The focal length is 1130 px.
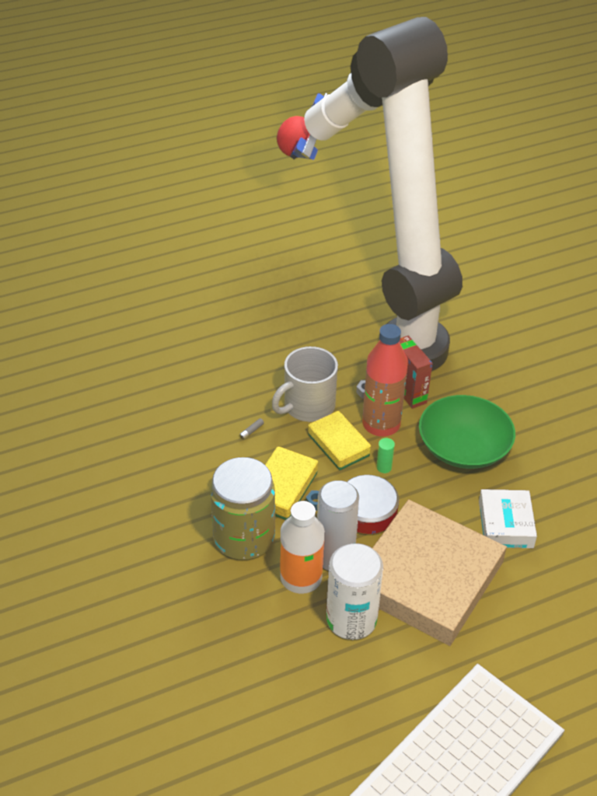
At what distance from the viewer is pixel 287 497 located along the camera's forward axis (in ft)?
5.181

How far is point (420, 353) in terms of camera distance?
1704 mm

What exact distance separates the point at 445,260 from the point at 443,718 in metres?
0.694

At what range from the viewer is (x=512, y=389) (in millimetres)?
1776

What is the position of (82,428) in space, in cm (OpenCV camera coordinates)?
(-32.5, 4.6, 170.3)

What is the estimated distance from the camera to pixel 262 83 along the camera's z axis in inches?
95.50

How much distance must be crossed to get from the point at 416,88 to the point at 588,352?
55.7 centimetres

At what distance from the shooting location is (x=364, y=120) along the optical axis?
91.68 inches

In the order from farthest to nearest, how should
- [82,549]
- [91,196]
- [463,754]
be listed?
1. [91,196]
2. [82,549]
3. [463,754]

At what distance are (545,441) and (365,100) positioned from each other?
57.1cm

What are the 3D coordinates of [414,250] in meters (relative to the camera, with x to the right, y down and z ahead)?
(0.172, -0.218, 1.670)

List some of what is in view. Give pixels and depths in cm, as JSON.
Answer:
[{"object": "can", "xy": [354, 591], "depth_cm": 137.0}, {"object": "cylinder", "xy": [385, 455], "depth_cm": 162.3}]

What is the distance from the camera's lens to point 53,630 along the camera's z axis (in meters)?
1.452

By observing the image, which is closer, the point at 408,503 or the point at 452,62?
the point at 408,503

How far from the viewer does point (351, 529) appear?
1466 millimetres

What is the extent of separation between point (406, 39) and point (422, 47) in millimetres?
25

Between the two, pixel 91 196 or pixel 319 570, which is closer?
pixel 319 570

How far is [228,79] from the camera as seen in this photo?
2.435 metres
